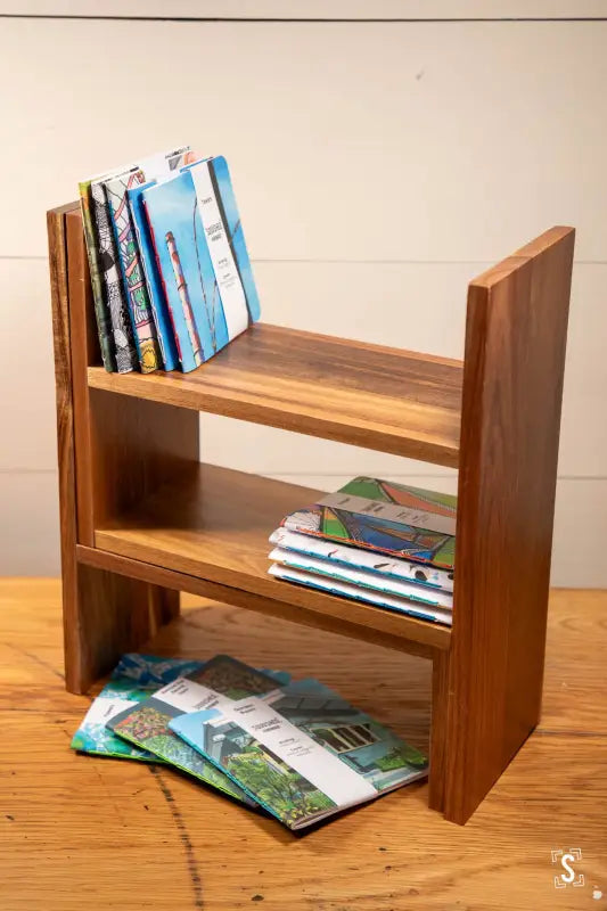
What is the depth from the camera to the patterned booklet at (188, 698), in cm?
162.1
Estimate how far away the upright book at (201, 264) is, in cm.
158.0
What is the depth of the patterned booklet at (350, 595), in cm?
152.3
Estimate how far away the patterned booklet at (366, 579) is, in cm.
152.0
